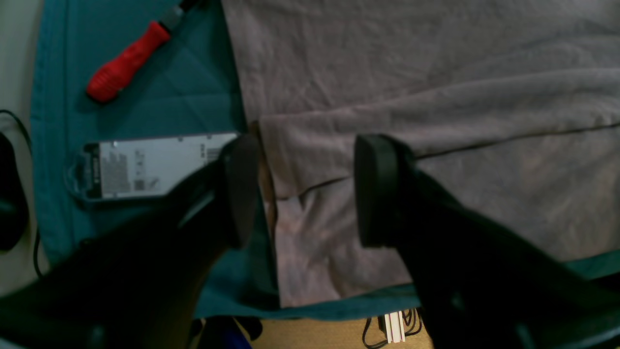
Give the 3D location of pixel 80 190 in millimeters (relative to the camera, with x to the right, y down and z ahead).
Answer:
(-191, 11, 211)

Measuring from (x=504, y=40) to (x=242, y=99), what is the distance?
0.215 meters

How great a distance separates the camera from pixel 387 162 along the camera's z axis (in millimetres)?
78

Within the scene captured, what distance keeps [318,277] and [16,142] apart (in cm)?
28.6

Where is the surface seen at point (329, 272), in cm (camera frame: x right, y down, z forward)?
(1.1, 7.5, 21.0)

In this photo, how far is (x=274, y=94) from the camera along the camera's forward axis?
0.705 feet

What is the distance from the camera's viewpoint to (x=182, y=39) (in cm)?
22.1

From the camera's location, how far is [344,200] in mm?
211

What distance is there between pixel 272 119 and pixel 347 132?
60mm

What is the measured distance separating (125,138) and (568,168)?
0.361 m

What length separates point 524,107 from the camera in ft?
0.671

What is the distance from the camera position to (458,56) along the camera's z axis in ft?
0.684

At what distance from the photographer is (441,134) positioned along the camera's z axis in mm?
206

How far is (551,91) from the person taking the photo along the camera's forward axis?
204 millimetres

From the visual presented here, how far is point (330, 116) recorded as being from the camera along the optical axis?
21.2cm

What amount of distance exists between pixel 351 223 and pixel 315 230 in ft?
0.095

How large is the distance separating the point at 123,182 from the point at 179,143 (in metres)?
0.054

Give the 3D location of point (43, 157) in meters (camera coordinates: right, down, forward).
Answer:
(-0.216, -0.016, 0.206)
